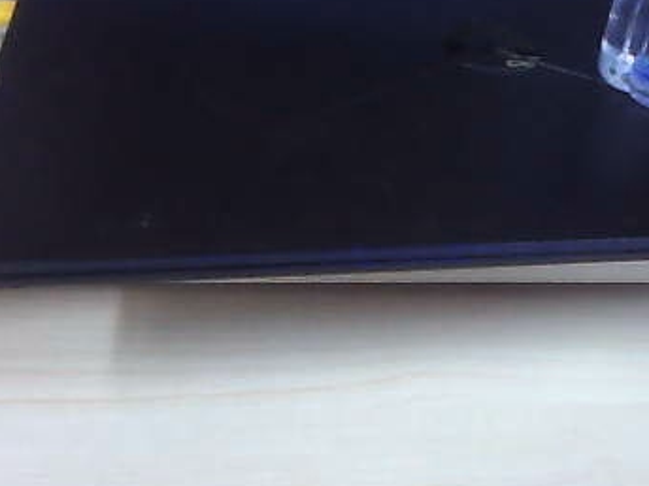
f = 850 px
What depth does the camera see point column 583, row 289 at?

31.4 centimeters

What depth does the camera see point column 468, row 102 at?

28.9 centimeters

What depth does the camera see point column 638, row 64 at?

29.4 centimeters

